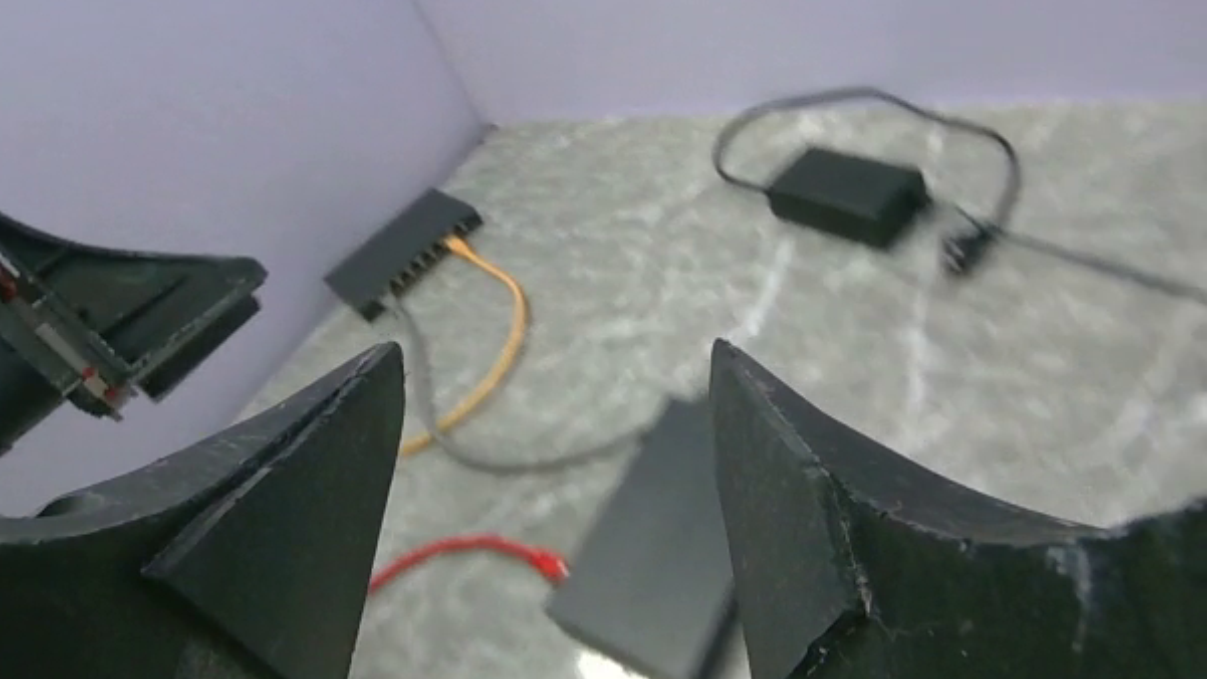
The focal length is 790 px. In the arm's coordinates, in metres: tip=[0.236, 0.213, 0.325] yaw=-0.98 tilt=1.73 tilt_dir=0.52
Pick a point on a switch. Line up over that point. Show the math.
Switch: pixel (669, 545)
Spot straight below the gripper: below the image
Gap right in the image ~ -0.076 m
Gap up in the image ~ 0.139 m
Image right, in the arm's axes = (cos(yaw), sin(yaw)) = (cos(-0.98), sin(-0.98)) = (0.557, -0.830)
Image up, in the arm's axes = (-sin(yaw), cos(yaw)) = (0.830, 0.557)
Move = gap right * image right + gap up * image up = -0.076 * (0.557, -0.830) + 0.139 * (0.830, 0.557) = (0.073, 0.141) m
Goal = tip + move = (0.236, 0.213) + (0.073, 0.141) = (0.309, 0.354) m
Distance to move = sqrt(0.073**2 + 0.141**2) = 0.159 m
Lined up already (within 0.02 m)? 0.159 >= 0.02, so no
